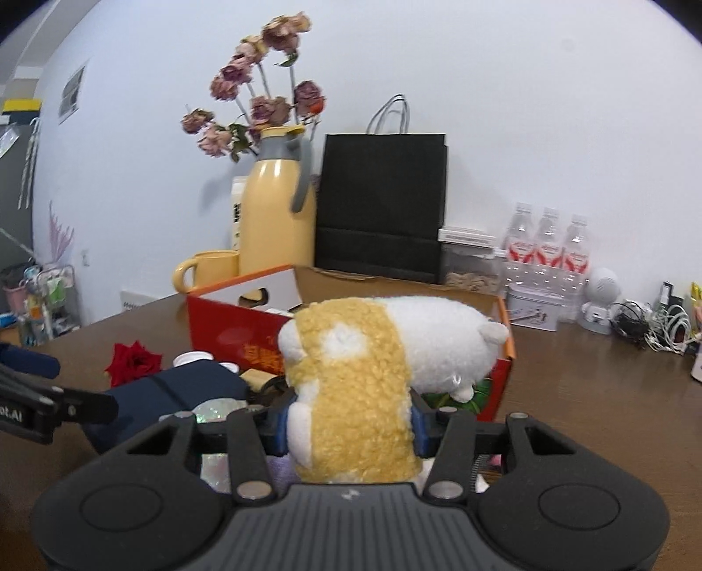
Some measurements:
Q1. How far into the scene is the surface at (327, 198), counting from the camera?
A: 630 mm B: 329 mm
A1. A

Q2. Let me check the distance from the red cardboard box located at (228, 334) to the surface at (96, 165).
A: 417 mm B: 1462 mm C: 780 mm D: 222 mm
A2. B

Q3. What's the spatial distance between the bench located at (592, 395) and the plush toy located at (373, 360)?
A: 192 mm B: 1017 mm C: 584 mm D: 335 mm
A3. D

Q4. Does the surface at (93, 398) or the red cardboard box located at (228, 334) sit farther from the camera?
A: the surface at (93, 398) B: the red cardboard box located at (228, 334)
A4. B

